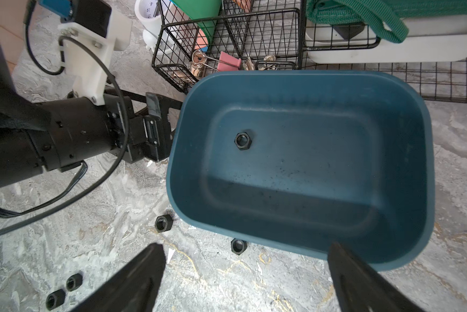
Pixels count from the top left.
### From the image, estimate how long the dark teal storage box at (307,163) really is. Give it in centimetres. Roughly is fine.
About 25 cm

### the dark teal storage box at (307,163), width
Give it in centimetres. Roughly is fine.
About 17 cm

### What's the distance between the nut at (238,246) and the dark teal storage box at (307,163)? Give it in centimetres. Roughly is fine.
About 13 cm

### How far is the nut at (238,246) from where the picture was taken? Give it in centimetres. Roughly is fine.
About 23 cm

